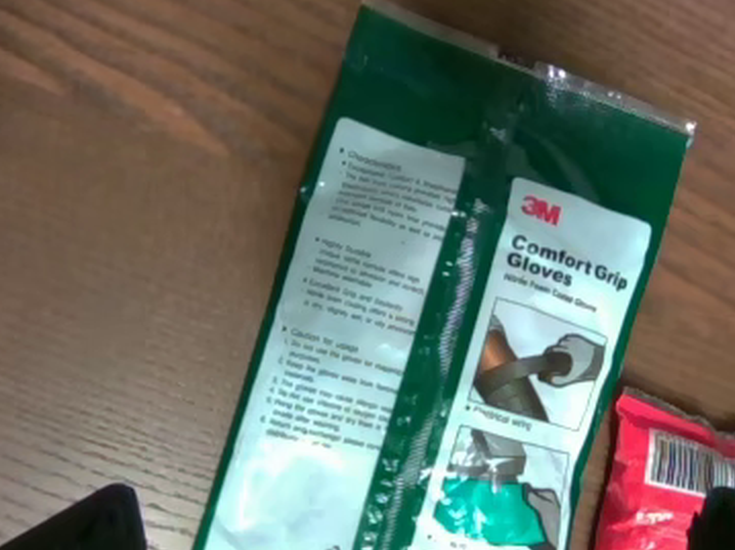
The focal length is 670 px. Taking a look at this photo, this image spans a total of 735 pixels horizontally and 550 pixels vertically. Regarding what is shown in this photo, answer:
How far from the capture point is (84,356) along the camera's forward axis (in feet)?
0.783

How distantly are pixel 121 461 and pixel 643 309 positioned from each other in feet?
0.680

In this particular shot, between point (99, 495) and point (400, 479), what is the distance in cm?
15.9

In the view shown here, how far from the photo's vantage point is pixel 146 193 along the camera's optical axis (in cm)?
24.5

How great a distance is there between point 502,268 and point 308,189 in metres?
0.077

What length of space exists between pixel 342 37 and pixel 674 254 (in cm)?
16.0

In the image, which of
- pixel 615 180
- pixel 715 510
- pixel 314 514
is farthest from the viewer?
pixel 615 180

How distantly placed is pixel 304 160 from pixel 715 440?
0.631ft

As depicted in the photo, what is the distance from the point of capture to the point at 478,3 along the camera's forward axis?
266 millimetres

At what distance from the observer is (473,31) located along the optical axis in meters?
0.265

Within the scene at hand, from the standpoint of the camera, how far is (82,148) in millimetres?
244

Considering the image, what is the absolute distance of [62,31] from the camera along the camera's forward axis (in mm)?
247

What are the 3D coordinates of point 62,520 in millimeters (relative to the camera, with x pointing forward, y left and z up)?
(82, 37, -30)

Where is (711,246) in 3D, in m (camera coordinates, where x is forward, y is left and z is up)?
(0.270, -0.145, 0.012)

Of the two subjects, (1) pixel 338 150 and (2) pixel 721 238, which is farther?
(2) pixel 721 238

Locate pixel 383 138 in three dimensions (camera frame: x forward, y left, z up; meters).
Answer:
(0.244, -0.006, 0.050)

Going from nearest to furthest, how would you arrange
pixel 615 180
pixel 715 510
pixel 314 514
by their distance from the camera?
pixel 715 510
pixel 314 514
pixel 615 180

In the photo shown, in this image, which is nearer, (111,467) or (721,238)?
(111,467)

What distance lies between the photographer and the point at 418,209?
242mm

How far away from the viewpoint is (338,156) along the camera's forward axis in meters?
0.243

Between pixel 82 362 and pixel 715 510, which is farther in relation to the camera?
pixel 82 362

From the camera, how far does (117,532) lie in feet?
0.298

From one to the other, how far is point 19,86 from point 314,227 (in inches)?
4.53
